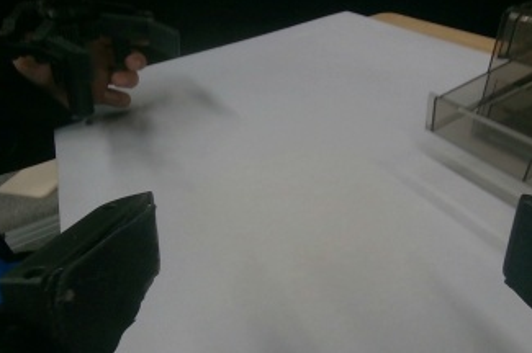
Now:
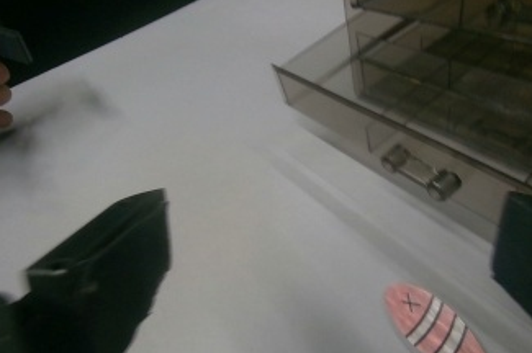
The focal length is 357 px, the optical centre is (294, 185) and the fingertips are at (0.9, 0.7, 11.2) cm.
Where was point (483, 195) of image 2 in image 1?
out of view
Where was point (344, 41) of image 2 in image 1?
[481, 86]
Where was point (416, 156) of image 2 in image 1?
out of view
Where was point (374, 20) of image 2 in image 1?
[514, 69]
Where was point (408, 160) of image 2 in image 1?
out of view
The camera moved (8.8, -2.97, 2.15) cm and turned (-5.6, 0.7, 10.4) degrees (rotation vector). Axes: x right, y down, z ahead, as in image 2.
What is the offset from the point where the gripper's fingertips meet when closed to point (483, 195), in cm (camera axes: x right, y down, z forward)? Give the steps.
In image 1: out of view, so can't triangulate
Depth ≈ 13.8 cm
Right of the camera = (x - centre x) · depth / focal length = (483 - 294) · 13.8 / 357 = 7.3 cm
Down from the camera = (y - centre y) · depth / focal length = (195 - 185) · 13.8 / 357 = 0.4 cm
From the fingertips = (right, down, depth) - fingertips = (7.3, 0.4, 13.8) - (0.9, 0.7, 11.2) = (6.4, -0.3, 2.6) cm
Between the fingers? no
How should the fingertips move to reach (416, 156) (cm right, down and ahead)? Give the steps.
In image 1: out of view, so can't triangulate
Depth ≈ 15.3 cm
Right of the camera = (x - centre x) · depth / focal length = (416 - 294) · 15.3 / 357 = 5.2 cm
Down from the camera = (y - centre y) · depth / focal length = (156 - 185) · 15.3 / 357 = -1.2 cm
From the fingertips = (right, down, depth) - fingertips = (5.2, -1.2, 15.3) - (0.9, 0.7, 11.2) = (4.3, -1.9, 4.1) cm
Between the fingers? no
